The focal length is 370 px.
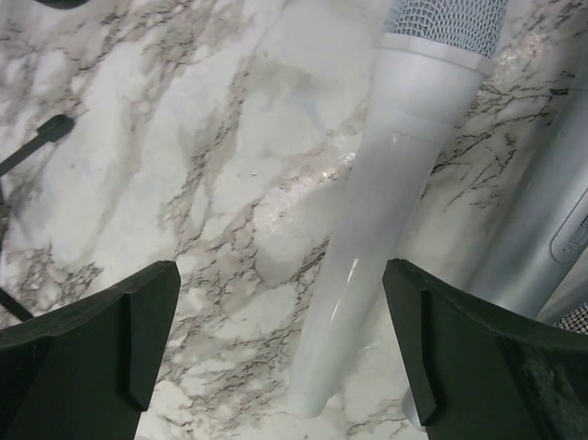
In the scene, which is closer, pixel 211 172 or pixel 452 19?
pixel 452 19

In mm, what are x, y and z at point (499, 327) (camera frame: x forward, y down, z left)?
(76, 23, -43)

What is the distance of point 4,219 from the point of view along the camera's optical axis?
29.6 centimetres

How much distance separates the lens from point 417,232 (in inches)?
7.53

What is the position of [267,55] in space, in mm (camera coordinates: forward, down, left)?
(199, -90, 14)

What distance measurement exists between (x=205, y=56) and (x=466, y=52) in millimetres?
146

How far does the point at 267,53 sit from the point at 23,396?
0.185m

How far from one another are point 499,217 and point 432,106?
0.072m

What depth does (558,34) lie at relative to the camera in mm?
152

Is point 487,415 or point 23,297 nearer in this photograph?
point 487,415

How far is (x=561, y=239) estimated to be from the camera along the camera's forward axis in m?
0.138

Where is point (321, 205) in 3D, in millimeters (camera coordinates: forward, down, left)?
(208, -8, -15)

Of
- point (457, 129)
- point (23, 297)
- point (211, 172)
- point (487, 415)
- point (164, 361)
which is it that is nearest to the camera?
point (487, 415)

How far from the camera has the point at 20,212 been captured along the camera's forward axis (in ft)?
1.012

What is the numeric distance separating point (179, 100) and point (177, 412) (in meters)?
0.240

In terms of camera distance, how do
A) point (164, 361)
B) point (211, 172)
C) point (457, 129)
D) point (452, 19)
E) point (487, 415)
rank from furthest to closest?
point (164, 361) > point (211, 172) > point (457, 129) > point (452, 19) > point (487, 415)

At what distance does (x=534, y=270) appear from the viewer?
0.145 meters

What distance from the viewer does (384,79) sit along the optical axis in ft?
0.470

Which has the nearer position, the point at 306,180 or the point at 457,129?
the point at 457,129

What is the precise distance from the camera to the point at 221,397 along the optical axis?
271 mm

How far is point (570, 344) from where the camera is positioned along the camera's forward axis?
2.42 inches

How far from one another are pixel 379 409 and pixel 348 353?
57mm

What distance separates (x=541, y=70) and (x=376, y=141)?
3.14 inches
